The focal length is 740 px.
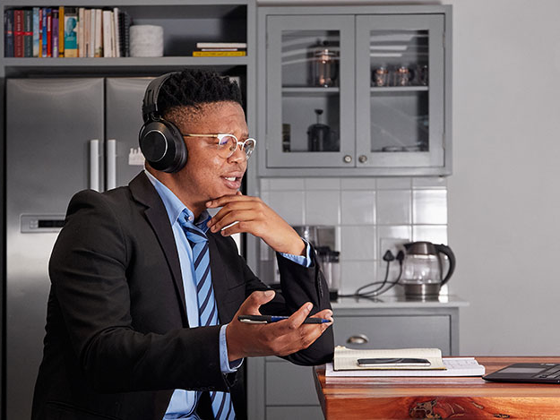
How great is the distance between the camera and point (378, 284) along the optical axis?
3.55 metres

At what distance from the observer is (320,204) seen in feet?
11.7

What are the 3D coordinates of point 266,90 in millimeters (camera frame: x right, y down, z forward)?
(-59, -526, 3259)

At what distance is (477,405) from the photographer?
133 centimetres

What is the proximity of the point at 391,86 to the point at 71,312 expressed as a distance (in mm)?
2225

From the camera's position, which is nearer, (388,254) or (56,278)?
(56,278)

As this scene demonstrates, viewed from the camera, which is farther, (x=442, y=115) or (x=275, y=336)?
(x=442, y=115)

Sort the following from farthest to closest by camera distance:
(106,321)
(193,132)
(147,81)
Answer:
(147,81) > (193,132) > (106,321)

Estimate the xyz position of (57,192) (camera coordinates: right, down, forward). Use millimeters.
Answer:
(-925, -75, 3131)

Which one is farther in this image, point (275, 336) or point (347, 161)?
point (347, 161)

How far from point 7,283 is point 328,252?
1372 millimetres

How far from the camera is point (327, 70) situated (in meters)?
3.30

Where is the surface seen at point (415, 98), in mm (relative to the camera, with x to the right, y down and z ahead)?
(603, -499, 3287)

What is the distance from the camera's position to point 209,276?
1.66m

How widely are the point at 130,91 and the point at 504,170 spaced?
1804 millimetres

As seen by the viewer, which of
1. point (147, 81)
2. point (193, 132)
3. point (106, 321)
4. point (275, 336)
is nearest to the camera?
point (275, 336)

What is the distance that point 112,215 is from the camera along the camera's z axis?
4.76 feet

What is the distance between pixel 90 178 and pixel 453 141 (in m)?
1.71

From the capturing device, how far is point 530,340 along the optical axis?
3587 mm

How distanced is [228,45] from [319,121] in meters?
0.51

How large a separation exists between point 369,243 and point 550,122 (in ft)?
3.50

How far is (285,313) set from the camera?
70.0 inches

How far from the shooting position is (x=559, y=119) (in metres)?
3.58
